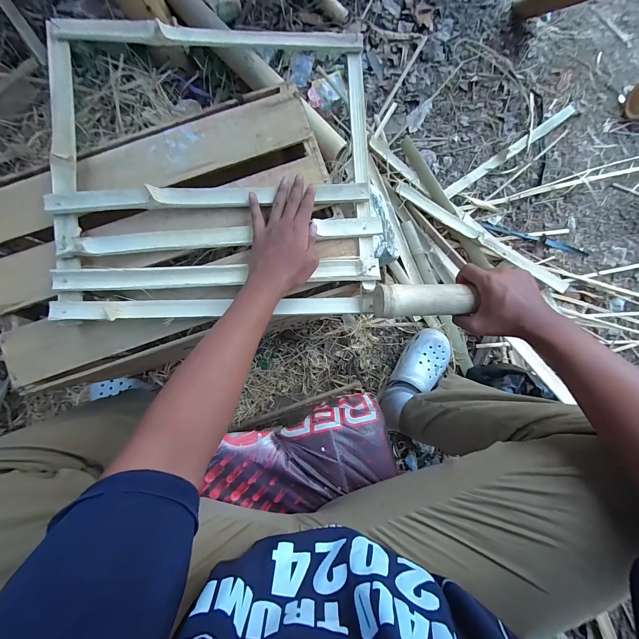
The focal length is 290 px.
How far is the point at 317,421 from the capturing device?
21.09 inches

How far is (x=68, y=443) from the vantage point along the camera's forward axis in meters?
0.431

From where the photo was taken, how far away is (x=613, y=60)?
81.2 centimetres

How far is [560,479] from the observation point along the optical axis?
1.058ft

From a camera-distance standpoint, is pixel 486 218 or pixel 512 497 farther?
pixel 486 218

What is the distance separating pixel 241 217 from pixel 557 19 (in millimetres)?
1134

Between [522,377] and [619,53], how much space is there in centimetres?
99.9

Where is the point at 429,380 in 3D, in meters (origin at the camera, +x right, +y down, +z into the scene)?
(0.275, 0.152, 0.717)

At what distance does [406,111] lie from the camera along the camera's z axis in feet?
2.736

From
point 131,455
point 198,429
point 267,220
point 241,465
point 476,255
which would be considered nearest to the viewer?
point 131,455

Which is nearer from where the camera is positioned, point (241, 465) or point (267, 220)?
point (267, 220)

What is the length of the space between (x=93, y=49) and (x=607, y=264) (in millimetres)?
1641

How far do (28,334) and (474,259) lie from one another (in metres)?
0.940

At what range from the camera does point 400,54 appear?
85.4 cm

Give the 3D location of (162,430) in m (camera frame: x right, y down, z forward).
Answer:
(-0.162, 0.115, 0.296)

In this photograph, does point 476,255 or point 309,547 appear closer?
point 309,547

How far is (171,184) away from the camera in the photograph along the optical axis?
0.478m

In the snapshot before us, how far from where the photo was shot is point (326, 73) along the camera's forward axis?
2.764 feet

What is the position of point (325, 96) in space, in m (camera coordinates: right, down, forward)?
(0.018, -0.661, 0.851)

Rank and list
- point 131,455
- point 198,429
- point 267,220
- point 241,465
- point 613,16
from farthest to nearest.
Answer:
point 613,16 → point 241,465 → point 267,220 → point 198,429 → point 131,455

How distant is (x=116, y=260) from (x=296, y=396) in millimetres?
526

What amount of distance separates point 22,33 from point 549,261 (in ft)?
5.424

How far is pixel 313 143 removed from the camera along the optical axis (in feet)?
1.577
